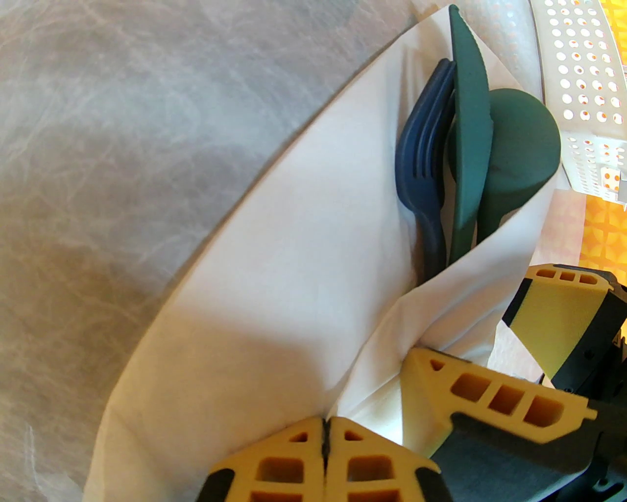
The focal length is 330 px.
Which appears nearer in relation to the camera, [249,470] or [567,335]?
[249,470]

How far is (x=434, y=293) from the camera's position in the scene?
3.63 inches

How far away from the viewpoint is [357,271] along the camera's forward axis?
83mm

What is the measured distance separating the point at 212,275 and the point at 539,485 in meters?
0.09

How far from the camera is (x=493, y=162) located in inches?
3.40

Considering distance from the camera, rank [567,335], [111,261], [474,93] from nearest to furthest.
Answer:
[111,261]
[474,93]
[567,335]

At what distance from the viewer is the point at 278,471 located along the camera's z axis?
0.07m

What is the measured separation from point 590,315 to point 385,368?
3.91 inches

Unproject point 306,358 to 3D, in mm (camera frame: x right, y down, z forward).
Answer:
(-2, 24, 79)

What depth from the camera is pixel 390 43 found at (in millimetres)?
80

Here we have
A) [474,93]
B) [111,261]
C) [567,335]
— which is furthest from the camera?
[567,335]

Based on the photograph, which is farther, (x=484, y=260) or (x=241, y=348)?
(x=484, y=260)

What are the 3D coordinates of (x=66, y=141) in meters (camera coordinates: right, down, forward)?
(-0.042, -0.020, 0.040)

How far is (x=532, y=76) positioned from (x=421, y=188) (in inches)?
7.58

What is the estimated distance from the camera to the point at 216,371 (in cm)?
6.5

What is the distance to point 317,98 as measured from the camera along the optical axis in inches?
2.71

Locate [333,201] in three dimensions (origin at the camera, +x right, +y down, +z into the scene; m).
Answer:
(0.004, -0.014, 0.075)

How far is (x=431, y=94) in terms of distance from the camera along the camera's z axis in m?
0.08

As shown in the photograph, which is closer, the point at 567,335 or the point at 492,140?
the point at 492,140

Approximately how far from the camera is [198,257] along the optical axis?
6.0cm

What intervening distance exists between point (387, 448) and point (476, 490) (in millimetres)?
30

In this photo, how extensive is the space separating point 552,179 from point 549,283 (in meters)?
0.06

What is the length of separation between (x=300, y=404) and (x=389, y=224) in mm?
54
